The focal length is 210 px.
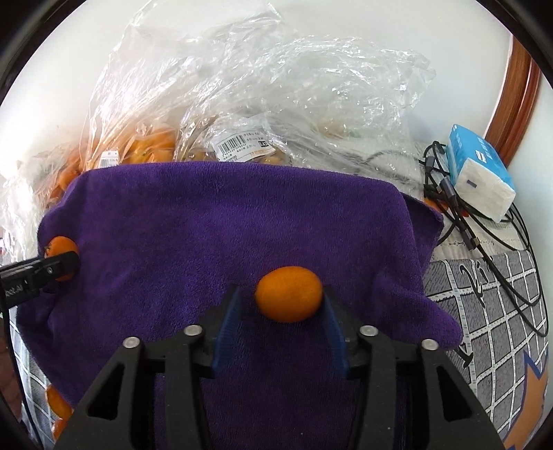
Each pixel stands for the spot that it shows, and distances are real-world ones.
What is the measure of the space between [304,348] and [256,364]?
29 millimetres

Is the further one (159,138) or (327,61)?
(159,138)

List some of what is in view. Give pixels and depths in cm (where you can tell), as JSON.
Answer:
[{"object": "small oval kumquat", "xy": [289, 294], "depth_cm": 10.1}, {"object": "mandarin", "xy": [61, 249]}, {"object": "blue tissue pack", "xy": [480, 177]}]

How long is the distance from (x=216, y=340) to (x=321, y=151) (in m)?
0.169

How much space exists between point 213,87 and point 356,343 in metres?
0.259

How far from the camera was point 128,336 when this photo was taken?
10.9cm

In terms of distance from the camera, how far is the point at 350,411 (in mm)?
86

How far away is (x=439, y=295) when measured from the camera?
0.125 metres

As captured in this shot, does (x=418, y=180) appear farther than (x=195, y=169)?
Yes

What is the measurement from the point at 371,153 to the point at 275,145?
108mm

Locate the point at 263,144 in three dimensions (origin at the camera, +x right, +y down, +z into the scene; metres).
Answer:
(-0.014, -0.078, 0.173)

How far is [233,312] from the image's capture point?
9.1 cm

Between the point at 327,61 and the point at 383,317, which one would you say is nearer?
the point at 383,317

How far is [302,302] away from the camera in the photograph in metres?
0.101

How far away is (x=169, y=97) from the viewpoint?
0.627 ft

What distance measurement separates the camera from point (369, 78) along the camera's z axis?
0.472ft

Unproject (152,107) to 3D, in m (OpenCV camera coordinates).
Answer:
(-0.157, -0.158, 0.194)

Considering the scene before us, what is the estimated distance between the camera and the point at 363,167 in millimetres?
193
